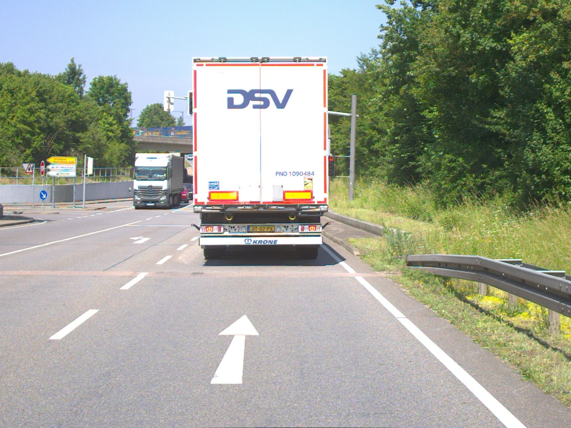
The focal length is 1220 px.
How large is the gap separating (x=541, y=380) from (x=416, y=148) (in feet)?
138

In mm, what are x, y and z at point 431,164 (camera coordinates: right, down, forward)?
(6040, -2040, 50357)

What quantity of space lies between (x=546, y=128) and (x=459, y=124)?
47.2 feet

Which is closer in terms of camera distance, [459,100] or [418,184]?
[459,100]

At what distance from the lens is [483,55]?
35298mm

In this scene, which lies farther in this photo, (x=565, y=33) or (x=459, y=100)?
(x=459, y=100)

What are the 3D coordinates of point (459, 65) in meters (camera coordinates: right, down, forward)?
(5.66, -4.79, 39.59)

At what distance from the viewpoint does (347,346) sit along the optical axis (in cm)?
1172

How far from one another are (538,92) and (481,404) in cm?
2238

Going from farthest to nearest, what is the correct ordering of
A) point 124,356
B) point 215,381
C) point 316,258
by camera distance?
point 316,258
point 124,356
point 215,381

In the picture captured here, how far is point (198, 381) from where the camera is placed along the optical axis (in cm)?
959

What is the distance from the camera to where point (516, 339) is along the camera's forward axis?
11935mm

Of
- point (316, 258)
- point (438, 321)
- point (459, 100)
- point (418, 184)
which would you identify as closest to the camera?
point (438, 321)

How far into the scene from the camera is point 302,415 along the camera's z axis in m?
8.20

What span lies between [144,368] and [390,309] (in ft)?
17.8

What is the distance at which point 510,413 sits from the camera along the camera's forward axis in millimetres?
8228

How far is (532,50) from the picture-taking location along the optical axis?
3259 centimetres

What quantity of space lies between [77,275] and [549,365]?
11.9 m

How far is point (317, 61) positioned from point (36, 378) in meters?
13.9

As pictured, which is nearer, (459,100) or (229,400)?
(229,400)

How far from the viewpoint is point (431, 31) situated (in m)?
47.9

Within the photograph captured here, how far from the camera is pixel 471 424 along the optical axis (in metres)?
7.77

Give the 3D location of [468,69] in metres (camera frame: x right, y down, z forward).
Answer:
(5.89, -4.64, 39.35)
